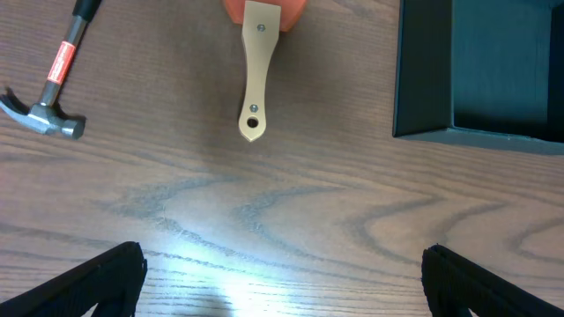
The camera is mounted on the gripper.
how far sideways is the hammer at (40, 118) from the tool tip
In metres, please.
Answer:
0.20 m left or so.
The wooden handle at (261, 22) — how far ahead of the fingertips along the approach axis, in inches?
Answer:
Around 9 in to go.
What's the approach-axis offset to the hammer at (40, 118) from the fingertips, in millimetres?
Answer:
149 mm from the fingertips.
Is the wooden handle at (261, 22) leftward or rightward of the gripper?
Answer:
Left, I think.
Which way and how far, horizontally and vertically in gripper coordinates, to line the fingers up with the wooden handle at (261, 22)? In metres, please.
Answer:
It's 0.02 m left and 0.07 m up in the gripper's frame.
